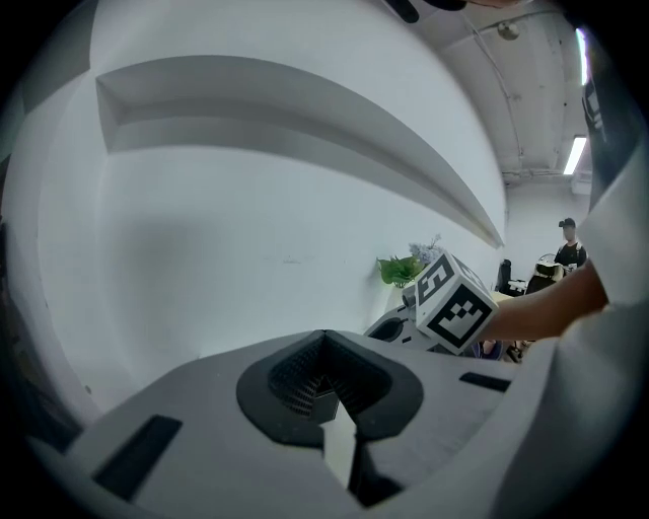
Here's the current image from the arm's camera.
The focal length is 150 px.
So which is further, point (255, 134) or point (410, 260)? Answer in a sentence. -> My answer is point (410, 260).
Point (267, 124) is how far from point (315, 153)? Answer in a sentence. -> They're about 16.2 cm apart.
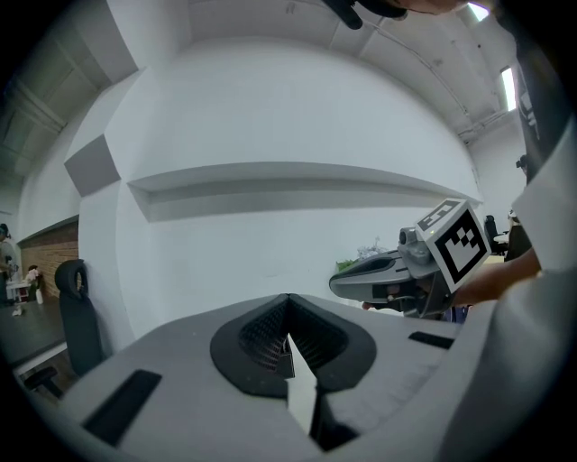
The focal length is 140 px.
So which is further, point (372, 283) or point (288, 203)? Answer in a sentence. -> My answer is point (288, 203).
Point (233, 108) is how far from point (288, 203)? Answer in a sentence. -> They're about 48.6 cm apart.
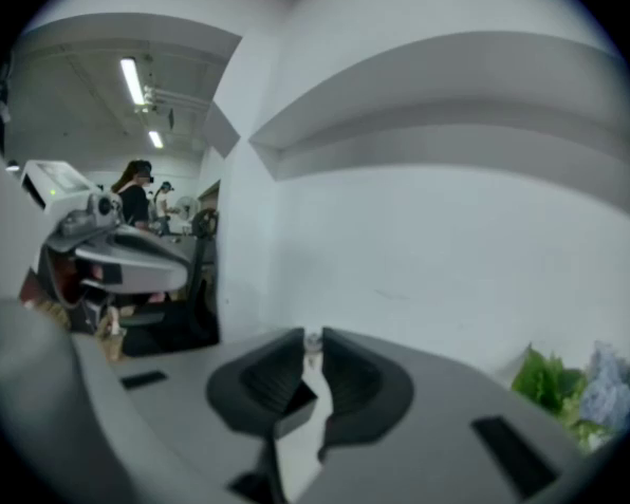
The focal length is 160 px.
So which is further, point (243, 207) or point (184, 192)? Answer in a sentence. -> My answer is point (184, 192).
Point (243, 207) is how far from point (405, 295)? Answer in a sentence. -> They're about 65.5 cm apart.
